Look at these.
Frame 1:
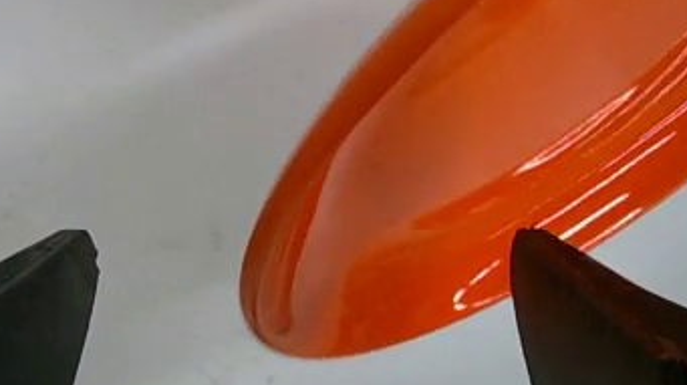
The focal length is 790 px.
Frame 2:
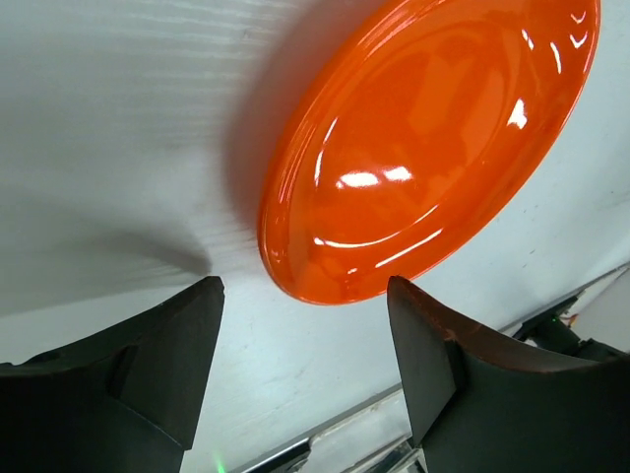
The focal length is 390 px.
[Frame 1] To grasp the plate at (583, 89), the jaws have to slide right.
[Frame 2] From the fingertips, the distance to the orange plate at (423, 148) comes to 7 centimetres.
